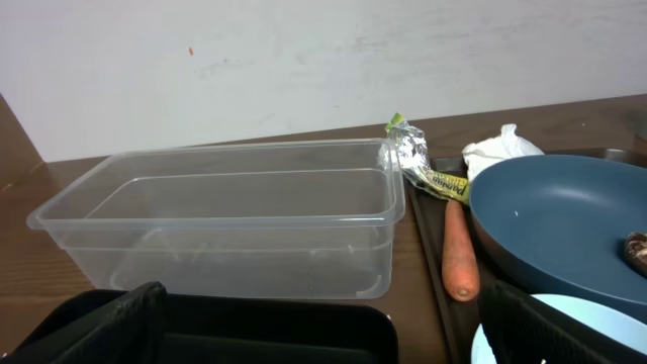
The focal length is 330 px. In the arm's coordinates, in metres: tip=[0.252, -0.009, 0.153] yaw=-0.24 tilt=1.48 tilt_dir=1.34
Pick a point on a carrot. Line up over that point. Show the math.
Carrot: pixel (461, 279)
Where the gripper would land: below the image
Gap right in the image ≈ 0.095 m
Gap up in the image ≈ 0.116 m
Image right, in the arm's axes = (cos(yaw), sin(yaw)) = (cos(-0.24), sin(-0.24)) = (0.971, -0.238)
Image up, in the arm's axes = (-sin(yaw), cos(yaw)) = (0.238, 0.971)
Move = gap right · image right + gap up · image up = 0.095 · (0.971, -0.238) + 0.116 · (0.238, 0.971) = (0.120, 0.090) m
New position = tip + move = (0.252, -0.009) + (0.120, 0.090) = (0.372, 0.081) m
Length of the move = √(0.120² + 0.090²) = 0.150 m
Lined up before the move (within 0.02 m)? 0.150 ≥ 0.02, so no
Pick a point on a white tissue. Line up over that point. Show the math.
White tissue: pixel (483, 153)
Where the gripper would land: below the image
Gap right in the image ≈ 0.194 m
Gap up in the image ≈ 0.318 m
Image right, in the arm's axes = (cos(yaw), sin(yaw)) = (cos(-0.24), sin(-0.24)) = (0.971, -0.238)
Image up, in the arm's axes = (-sin(yaw), cos(yaw)) = (0.238, 0.971)
Move = gap right · image right + gap up · image up = 0.194 · (0.971, -0.238) + 0.318 · (0.238, 0.971) = (0.264, 0.263) m
New position = tip + move = (0.252, -0.009) + (0.264, 0.263) = (0.516, 0.254) m
Length of the move = √(0.264² + 0.263²) = 0.373 m
Lined up before the move (within 0.02 m)? 0.373 ≥ 0.02, so no
